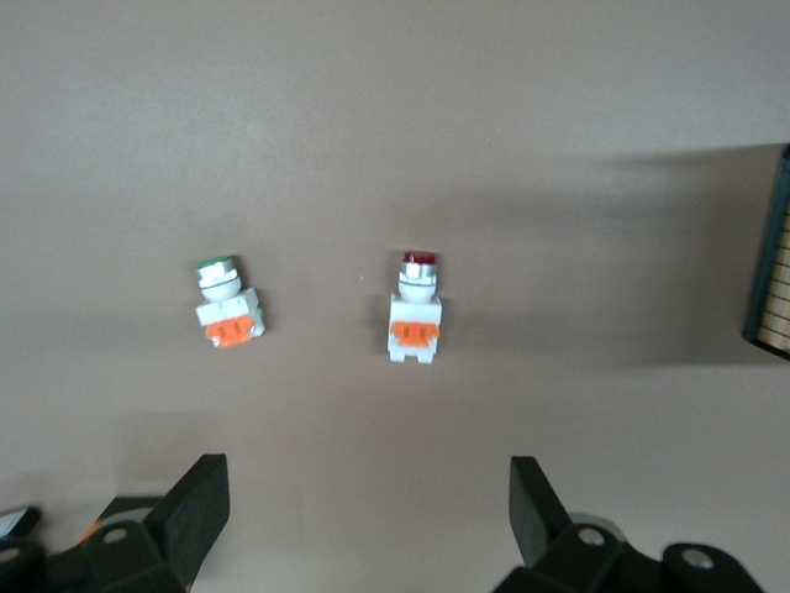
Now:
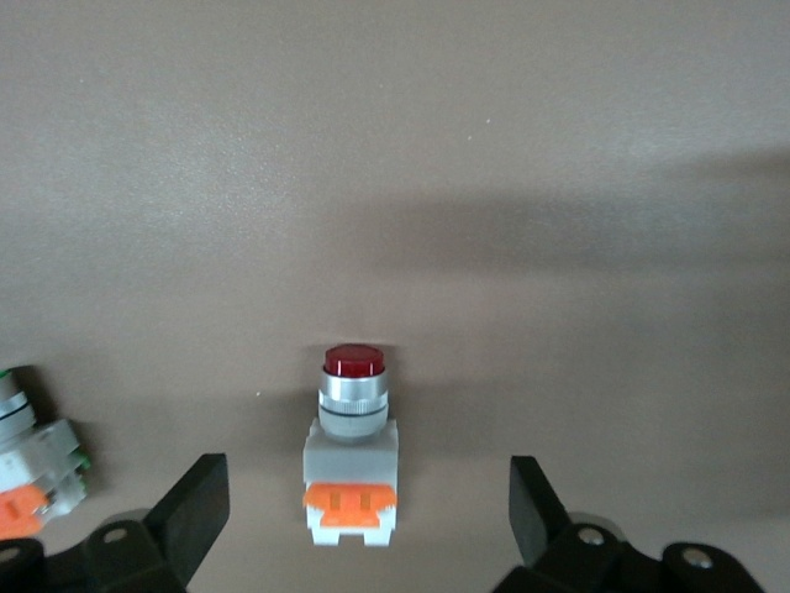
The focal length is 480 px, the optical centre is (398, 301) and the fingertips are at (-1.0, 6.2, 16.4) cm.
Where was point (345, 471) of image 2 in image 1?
[412, 315]
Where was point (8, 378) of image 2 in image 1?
[229, 261]
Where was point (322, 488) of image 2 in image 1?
[400, 323]
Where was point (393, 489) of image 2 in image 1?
[437, 328]
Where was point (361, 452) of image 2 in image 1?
[421, 305]
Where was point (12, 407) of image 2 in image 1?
[234, 275]
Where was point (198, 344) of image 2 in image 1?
[330, 246]
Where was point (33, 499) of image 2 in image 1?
[248, 323]
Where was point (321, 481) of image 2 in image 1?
[399, 319]
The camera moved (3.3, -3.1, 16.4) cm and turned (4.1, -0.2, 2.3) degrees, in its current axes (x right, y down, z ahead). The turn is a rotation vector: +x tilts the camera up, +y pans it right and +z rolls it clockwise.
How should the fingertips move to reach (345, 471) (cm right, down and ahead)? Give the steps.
Match in image 1: (412, 315)
Lens distortion: small
Corrected for the turn = (412, 315) rotated by (-4.1, 0.2, -2.3) degrees = (415, 349)
Shift in y = 349 - 471 = -122 px
Pixels from centre = 349 - 301 = 48 px
Depth = (focal length * move down - pixels from centre * move ahead) / shift = (480 * (-3.1) - 48 * 16.4) / (-122) = (-1488 - 787.2) / (-122) = -2275.2 / (-122) = 18.6 cm
Right of the camera = (x - centre x) * depth / focal length = (345 - 398) * 18.6 / 480 = -2.1 cm
Down from the camera = (y - centre y) * depth / focal length = (471 - 301) * 18.6 / 480 = 6.6 cm
From the fingertips = (right, down, depth) - fingertips = (-2.1, 6.6, 18.6) - (-1.0, 6.2, 16.4) = (-1.1, 0.4, 2.2) cm
Is that point where the fingertips would close? no
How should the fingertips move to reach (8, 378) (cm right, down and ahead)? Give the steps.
Match in image 1: (229, 261)
Lens distortion: small
Corrected for the turn = (229, 261) rotated by (-4.1, 0.2, -2.3) degrees = (231, 302)
Shift in x = 231 - 8 = 223 px
Pixels from centre = 231 - 398 = -167 px
Depth = (focal length * move right - pixels from centre * move ahead) / shift = (480 * 3.3 - (-167) * 16.4) / 223 = (1584 - (-2738.8)) / 223 = 4322.8 / 223 = 19.4 cm
Right of the camera ~ -16.0 cm
Down from the camera ~ 3.1 cm
From the fingertips = (right, down, depth) - fingertips = (-16.0, 3.1, 19.4) - (-1.0, 6.2, 16.4) = (-15.0, -3.1, 3.0) cm
Is that point where the fingertips would close? no
